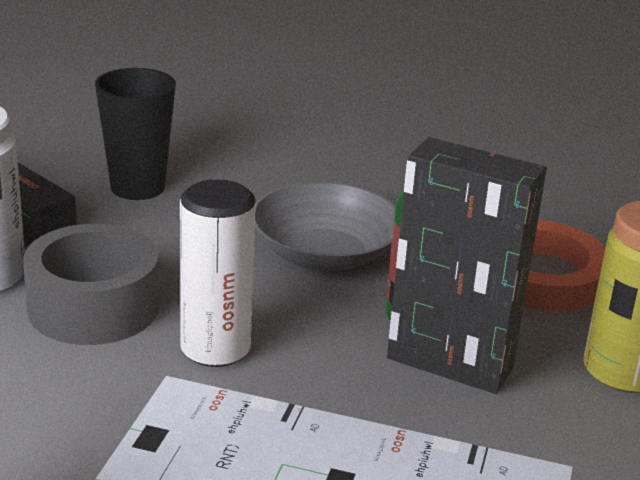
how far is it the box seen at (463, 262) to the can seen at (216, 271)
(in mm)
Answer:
approximately 175 mm
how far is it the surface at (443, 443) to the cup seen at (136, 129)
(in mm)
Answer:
approximately 419 mm
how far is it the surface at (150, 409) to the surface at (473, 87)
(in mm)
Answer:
approximately 695 mm
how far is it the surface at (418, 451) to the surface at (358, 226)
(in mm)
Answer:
approximately 298 mm
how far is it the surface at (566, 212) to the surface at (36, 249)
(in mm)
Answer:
approximately 501 mm
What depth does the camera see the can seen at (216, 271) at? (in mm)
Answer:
approximately 847 mm
